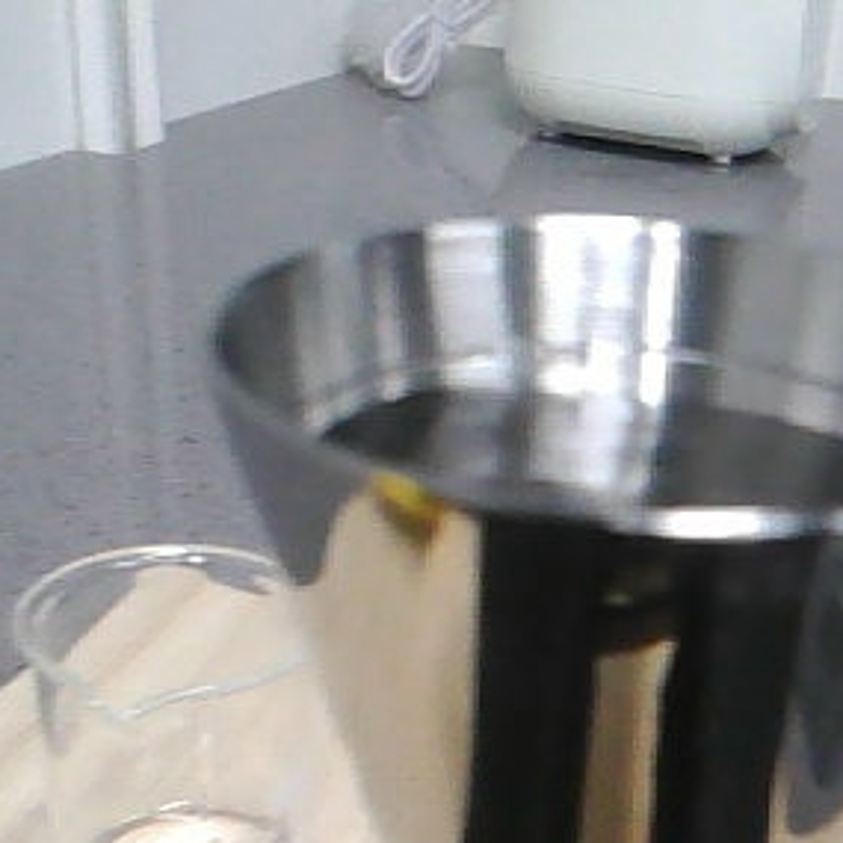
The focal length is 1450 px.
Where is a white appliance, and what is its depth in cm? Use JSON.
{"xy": [655, 48], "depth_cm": 94.1}
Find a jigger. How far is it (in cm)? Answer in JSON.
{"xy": [530, 454], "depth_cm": 10.5}
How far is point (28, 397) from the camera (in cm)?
52.1
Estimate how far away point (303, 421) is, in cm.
9.3
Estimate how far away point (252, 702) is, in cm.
32.7
